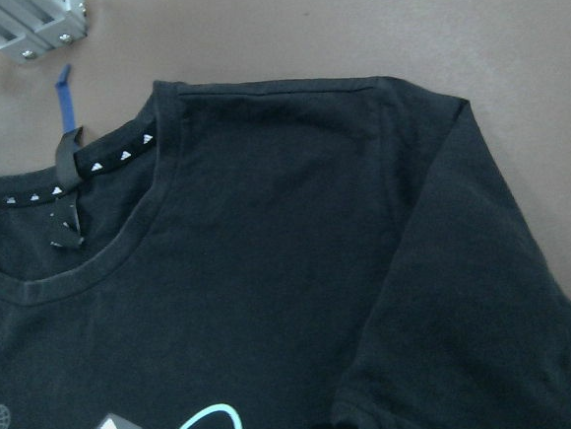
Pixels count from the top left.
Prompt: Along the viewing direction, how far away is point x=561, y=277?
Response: 22.2cm

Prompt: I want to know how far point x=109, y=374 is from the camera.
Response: 27.8cm

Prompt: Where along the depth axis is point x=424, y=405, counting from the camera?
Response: 20.0cm

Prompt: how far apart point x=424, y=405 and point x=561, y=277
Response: 9.4cm

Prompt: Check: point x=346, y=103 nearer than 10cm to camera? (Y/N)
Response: N

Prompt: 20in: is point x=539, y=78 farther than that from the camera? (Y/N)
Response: N

